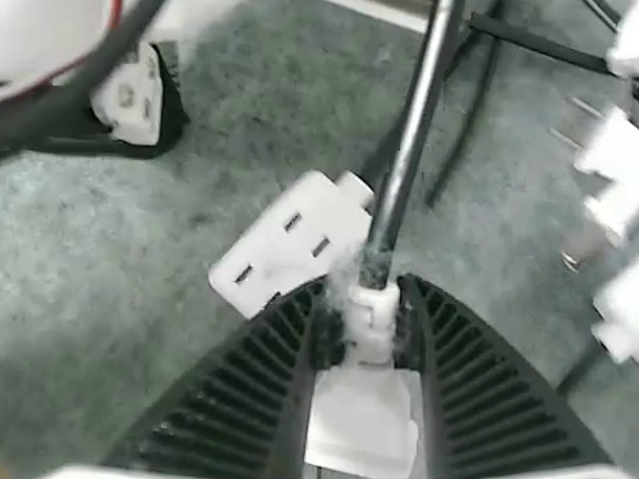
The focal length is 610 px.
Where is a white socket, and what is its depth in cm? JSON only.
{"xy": [289, 244], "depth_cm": 20.0}
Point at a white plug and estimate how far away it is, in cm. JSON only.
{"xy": [364, 413], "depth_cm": 12.7}
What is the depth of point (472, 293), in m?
0.212
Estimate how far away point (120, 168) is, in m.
0.233
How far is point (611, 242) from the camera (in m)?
0.211
